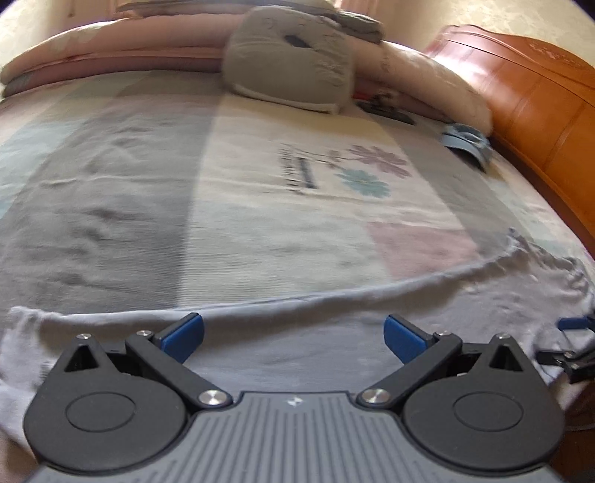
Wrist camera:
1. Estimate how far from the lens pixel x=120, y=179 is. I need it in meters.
0.244
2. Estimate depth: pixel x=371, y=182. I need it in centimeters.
35.8
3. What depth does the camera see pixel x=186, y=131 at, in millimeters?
345
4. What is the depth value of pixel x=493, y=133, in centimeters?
90.0
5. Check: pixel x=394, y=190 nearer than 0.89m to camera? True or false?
true
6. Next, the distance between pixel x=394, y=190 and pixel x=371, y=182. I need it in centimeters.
3.5
